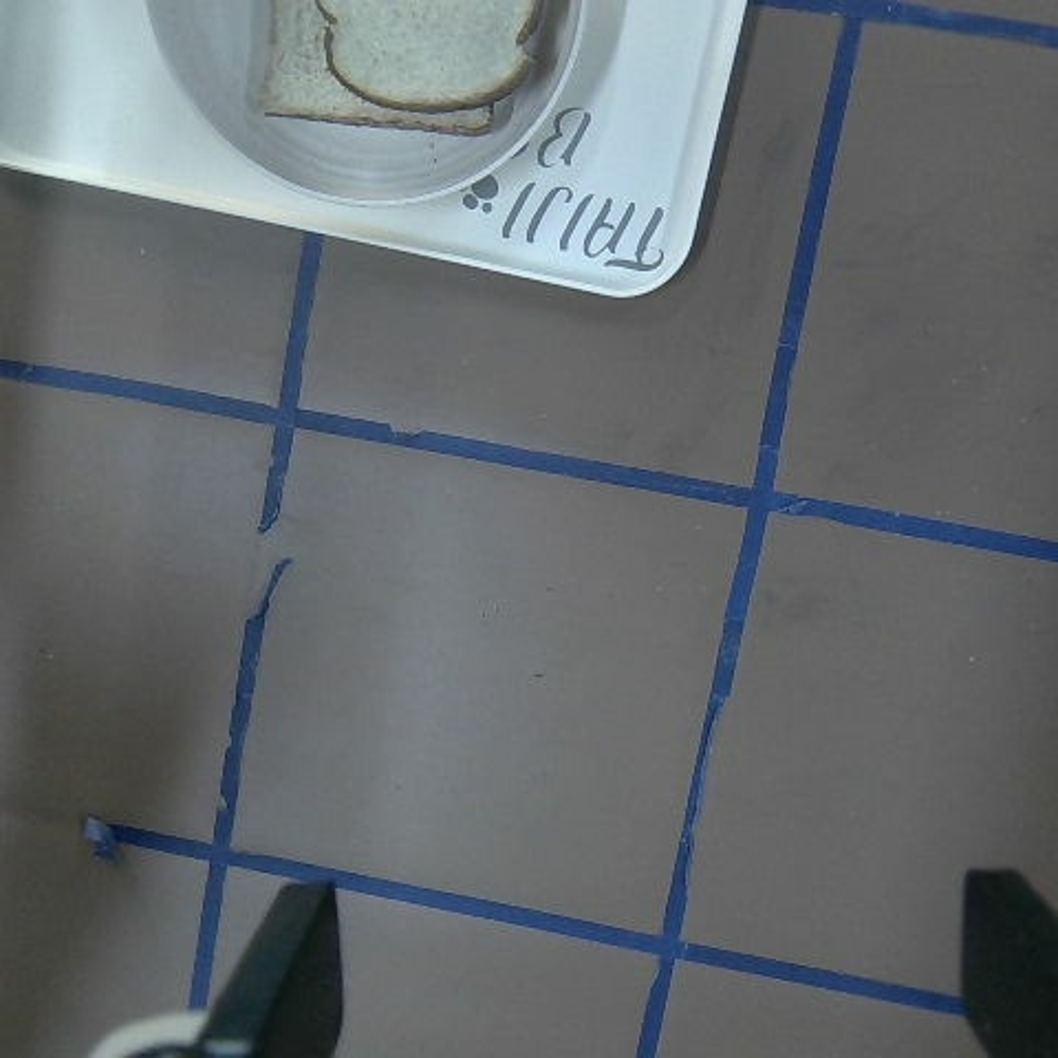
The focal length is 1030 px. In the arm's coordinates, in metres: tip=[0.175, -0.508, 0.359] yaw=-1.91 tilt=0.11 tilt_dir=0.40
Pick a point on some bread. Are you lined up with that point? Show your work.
Bread: at (428, 56)
Where the gripper would land: (649, 620)
Gap right in the picture ≈ -0.096 m
Gap up in the picture ≈ 0.273 m
Picture right, in the arm's axes = (cos(yaw), sin(yaw)) = (cos(-1.91), sin(-1.91)) = (-0.333, -0.943)
Picture up, in the arm's axes = (-sin(yaw), cos(yaw)) = (0.943, -0.333)
Move = gap right × picture right + gap up × picture up = -0.096 × (-0.333, -0.943) + 0.273 × (0.943, -0.333) = (0.289, 0.000) m
Goal = tip + move = (0.175, -0.508) + (0.289, 0.000) = (0.464, -0.508) m
Length of the move = √(0.289² + 0.000²) = 0.289 m
Lined up (within 0.02 m)? 0.289 ≥ 0.02, so no
